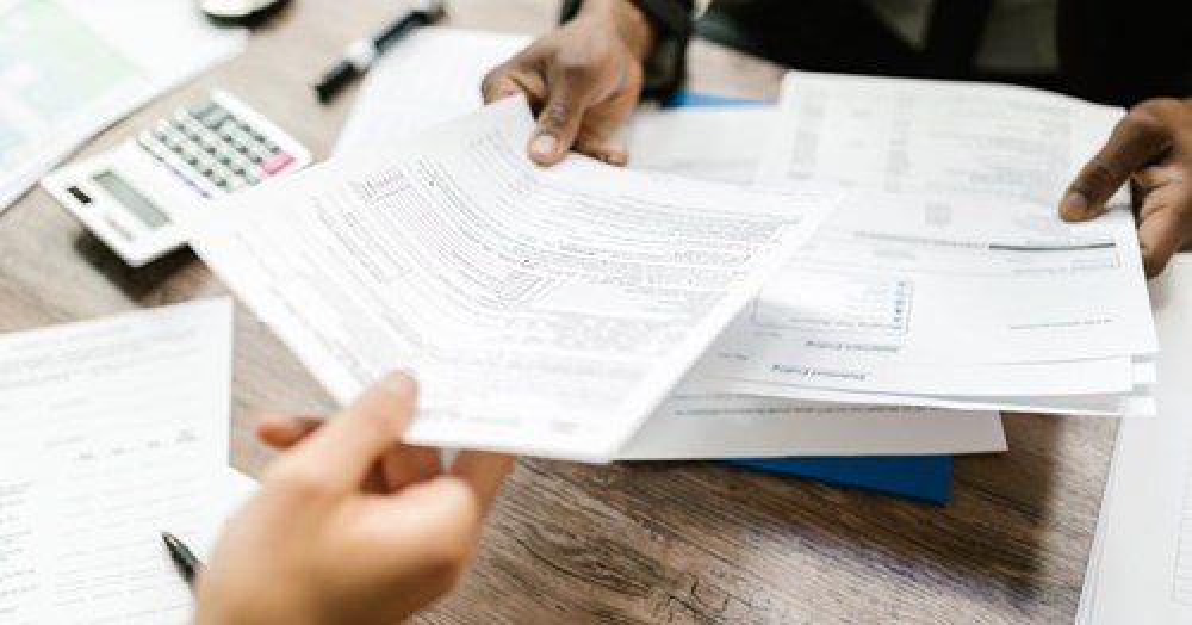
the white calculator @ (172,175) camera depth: 85.1 cm
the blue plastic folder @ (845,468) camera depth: 73.1 cm
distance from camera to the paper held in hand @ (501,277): 68.9 cm
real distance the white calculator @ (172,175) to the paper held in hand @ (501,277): 25.9 cm
